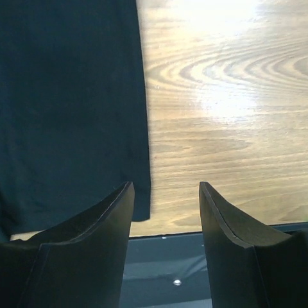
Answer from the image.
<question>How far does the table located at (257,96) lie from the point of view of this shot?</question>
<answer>It's about 23.7 cm away.</answer>
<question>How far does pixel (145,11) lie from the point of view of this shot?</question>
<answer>It's about 20.7 cm away.</answer>
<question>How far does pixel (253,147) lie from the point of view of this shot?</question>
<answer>It's about 25.9 cm away.</answer>
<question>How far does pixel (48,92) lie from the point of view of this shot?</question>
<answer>It's about 23.1 cm away.</answer>
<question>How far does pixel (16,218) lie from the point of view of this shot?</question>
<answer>It's about 28.3 cm away.</answer>
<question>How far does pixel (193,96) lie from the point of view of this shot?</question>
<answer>It's about 23.6 cm away.</answer>
